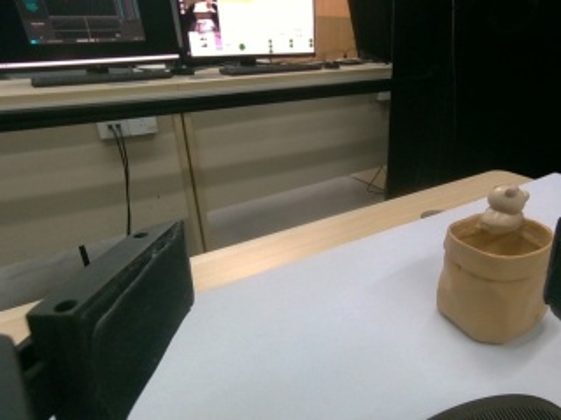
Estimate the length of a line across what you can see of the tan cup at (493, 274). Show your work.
True size ≈ 8.3 cm
Endpoints: (487, 342), (497, 236)
Size in the image = √((497 − 487)² + (342 − 236)²) = 106 px
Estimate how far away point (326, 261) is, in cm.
38.3
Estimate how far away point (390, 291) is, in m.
0.34
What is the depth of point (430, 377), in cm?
25.5
